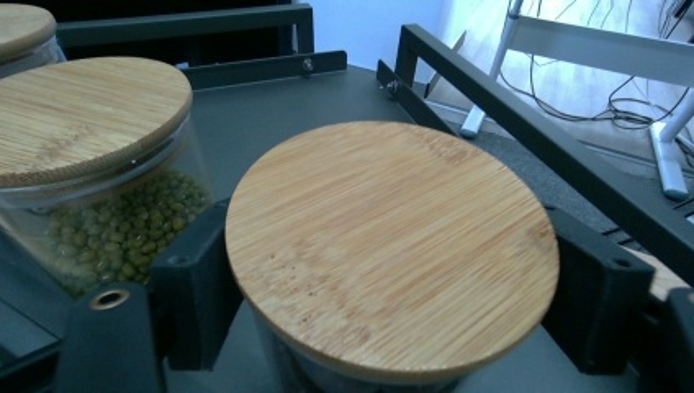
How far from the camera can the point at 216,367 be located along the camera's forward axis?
13.5cm

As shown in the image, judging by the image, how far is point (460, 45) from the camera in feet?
6.925

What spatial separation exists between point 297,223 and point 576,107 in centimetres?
199.3

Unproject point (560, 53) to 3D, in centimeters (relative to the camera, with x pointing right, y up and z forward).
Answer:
(89.0, 59.1, 146.3)

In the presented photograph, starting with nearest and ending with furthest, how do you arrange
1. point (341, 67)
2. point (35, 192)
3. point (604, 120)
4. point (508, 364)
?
point (35, 192) < point (508, 364) < point (341, 67) < point (604, 120)

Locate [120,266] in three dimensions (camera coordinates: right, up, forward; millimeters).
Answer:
(-73, -23, 114)

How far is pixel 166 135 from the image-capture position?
0.101 metres

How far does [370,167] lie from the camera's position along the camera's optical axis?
88 mm

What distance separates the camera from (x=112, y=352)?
0.167 ft

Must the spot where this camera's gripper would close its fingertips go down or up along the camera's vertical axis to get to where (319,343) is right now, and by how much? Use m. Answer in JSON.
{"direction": "down", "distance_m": 0.017}

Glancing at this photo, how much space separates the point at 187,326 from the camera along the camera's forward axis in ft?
0.224

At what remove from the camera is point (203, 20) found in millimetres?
256

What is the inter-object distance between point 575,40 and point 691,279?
5.434ft

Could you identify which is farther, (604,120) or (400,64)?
(604,120)

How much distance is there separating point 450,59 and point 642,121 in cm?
191.2

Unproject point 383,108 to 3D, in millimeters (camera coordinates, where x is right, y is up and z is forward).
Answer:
(29, 67, 276)

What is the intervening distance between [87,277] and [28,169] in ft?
0.149

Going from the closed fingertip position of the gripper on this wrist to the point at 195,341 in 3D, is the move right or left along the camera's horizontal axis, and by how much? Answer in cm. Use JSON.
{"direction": "left", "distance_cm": 3.8}

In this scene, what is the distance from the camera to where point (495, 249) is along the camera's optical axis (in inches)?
2.80

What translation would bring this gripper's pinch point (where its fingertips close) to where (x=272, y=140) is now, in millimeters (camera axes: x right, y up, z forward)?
(-59, 44, 129)

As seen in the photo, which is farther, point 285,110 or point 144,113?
point 285,110

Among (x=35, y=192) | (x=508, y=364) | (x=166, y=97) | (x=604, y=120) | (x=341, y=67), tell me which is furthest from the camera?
(x=604, y=120)

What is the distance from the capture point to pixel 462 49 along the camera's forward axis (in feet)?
6.812

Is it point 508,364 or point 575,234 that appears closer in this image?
point 575,234

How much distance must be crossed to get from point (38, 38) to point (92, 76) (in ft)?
0.184

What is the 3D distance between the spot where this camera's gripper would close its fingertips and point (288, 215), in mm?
42
